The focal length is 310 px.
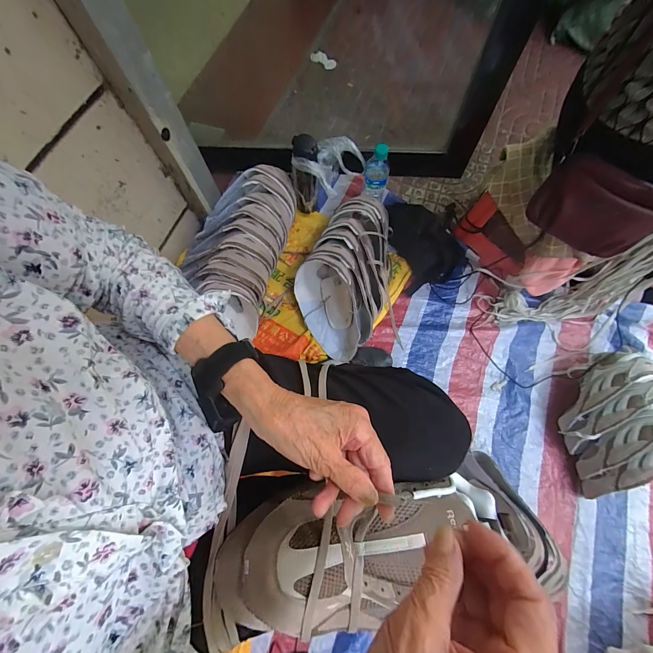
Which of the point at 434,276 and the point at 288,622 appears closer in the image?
the point at 288,622

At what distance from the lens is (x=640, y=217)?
0.524m

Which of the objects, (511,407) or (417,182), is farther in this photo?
(417,182)

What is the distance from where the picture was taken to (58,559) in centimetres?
17.6

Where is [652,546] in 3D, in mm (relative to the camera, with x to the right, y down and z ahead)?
(713, 481, 672)

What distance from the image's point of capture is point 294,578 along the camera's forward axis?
261 millimetres

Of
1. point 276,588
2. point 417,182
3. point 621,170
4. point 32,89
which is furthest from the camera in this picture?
point 417,182

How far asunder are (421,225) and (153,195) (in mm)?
694

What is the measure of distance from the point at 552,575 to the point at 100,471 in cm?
71.5

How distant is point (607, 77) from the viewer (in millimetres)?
513

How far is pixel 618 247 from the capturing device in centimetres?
57.3

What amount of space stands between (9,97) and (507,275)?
1.012 meters

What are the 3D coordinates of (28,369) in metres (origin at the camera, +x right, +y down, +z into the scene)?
(-0.182, 0.026, 0.187)

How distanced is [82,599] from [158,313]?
0.654 ft

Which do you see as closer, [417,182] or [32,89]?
[32,89]

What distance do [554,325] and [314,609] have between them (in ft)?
2.940

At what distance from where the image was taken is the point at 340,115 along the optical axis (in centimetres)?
107.9

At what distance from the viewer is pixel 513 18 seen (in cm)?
67.1

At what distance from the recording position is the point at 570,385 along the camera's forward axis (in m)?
0.776

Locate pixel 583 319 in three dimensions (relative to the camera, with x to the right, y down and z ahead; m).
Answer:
(0.716, -0.020, 0.858)

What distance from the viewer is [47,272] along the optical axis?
218 mm

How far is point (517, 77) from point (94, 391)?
1.846 m

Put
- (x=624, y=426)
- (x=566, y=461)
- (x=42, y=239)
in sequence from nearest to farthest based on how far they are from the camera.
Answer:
(x=42, y=239), (x=624, y=426), (x=566, y=461)
